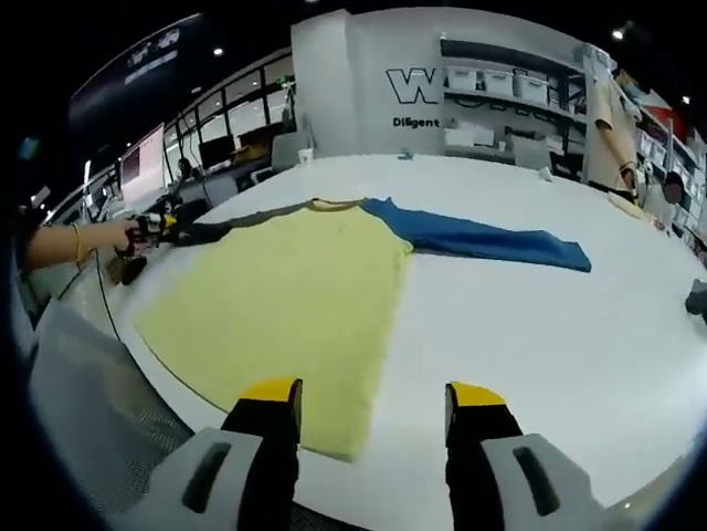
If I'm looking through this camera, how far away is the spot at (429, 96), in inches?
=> approximately 77.1 inches
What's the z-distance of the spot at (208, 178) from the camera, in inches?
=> approximately 76.6 inches
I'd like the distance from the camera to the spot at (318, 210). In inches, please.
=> approximately 17.8 inches
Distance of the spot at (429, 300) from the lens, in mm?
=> approximately 232 millimeters
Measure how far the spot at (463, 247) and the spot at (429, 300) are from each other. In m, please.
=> approximately 0.113 meters
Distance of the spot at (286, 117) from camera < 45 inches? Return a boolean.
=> false
